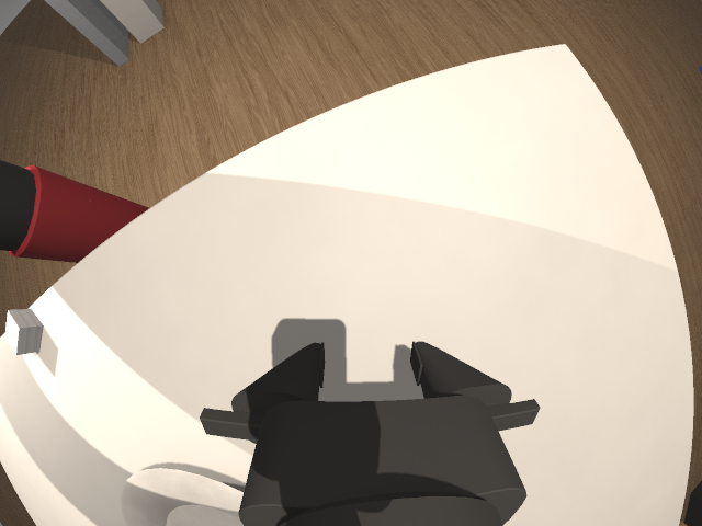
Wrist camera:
At what distance from the camera does the block at (23, 331) appear?
a. 8.5 centimetres b. 16.1 centimetres
b
Please tell me the depth of pixel (142, 342) as seen from the camera.
a. 29.2 centimetres b. 17.8 centimetres c. 48.0 centimetres d. 78.9 centimetres
b
Who's closer to the camera, pixel (663, 170) or pixel (386, 379)?
a. pixel (663, 170) b. pixel (386, 379)
b
What's the distance to pixel (494, 45) from the camera position?
a. 84.7 centimetres b. 165.1 centimetres c. 322.1 centimetres
a
Okay, pixel (591, 58) versus pixel (500, 190): which one's closer to the camera?
a. pixel (500, 190) b. pixel (591, 58)
a
Checking: how far is pixel (242, 201) from my camera right now?
a. 36.7 centimetres b. 17.9 centimetres c. 52.6 centimetres d. 25.7 centimetres
b
Please give distance of the block at (23, 331) from pixel (142, 342).
a. 14.3 centimetres b. 25.3 centimetres c. 4.6 centimetres d. 8.1 centimetres
a
